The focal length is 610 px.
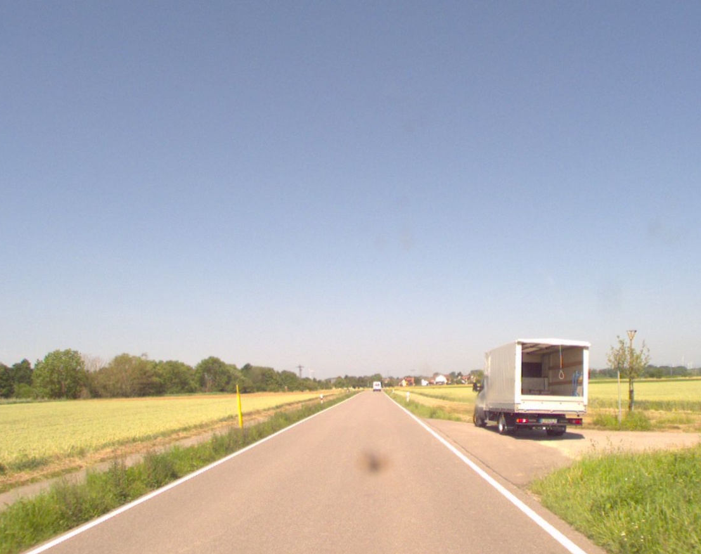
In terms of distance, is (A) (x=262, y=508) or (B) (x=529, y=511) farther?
(A) (x=262, y=508)

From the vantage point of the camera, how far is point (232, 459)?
13423mm

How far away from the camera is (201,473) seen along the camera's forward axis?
11506 millimetres

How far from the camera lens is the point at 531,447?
14.8m

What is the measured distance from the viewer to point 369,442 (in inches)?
615

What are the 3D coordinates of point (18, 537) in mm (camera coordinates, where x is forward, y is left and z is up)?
(6441, 3653, -2800)

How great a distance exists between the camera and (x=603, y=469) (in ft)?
27.7

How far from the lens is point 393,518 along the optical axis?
6633 millimetres

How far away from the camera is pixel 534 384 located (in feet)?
68.6

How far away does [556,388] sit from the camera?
66.0ft

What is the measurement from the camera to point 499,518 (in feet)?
21.5

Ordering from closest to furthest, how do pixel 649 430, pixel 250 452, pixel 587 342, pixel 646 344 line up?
pixel 250 452, pixel 587 342, pixel 649 430, pixel 646 344

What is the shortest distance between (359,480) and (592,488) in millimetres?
3473

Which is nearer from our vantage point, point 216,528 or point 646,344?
point 216,528

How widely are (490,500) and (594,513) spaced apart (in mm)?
1682

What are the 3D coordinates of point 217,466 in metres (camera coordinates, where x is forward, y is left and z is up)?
(12.51, 2.80, -3.90)

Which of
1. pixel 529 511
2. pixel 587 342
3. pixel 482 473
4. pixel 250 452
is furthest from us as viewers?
pixel 587 342

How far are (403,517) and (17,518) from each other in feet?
14.6

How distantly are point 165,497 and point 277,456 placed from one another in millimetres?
4956

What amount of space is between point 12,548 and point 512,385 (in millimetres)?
14330

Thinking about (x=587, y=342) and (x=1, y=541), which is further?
(x=587, y=342)

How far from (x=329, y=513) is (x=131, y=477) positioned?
174 inches

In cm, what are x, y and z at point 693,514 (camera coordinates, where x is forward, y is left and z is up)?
(517, -307, -208)
